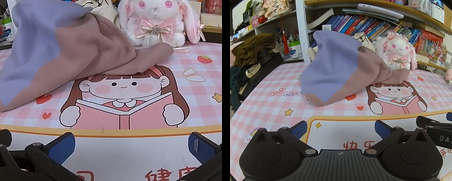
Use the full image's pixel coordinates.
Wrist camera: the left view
1. I'd like the distance from the camera to the garment seen at x=65, y=52. (in m)
About 0.326 metres.
2. I need the actual distance from the garment seen at x=65, y=52 to pixel x=184, y=71, not the on-screen one. (in m)
About 0.239 metres.
3. I need the actual distance from the bare pink checked mat seen at x=219, y=81 to pixel x=2, y=86, not the on-screen one. (in m)
About 0.446 metres.
4. Which lies at the greater depth: pixel x=163, y=175 or pixel x=32, y=93?
Pixel x=32, y=93.
